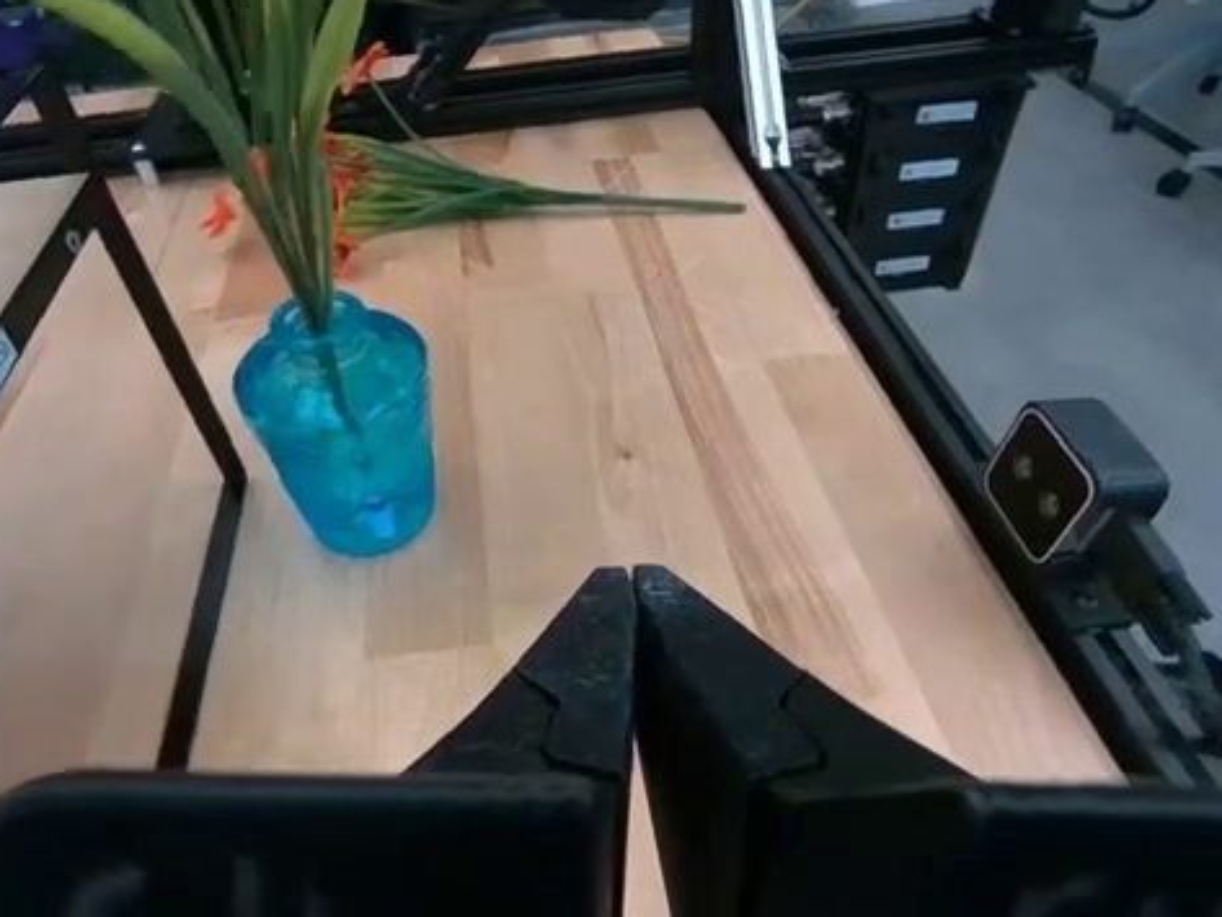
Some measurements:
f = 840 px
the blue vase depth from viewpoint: 11 in
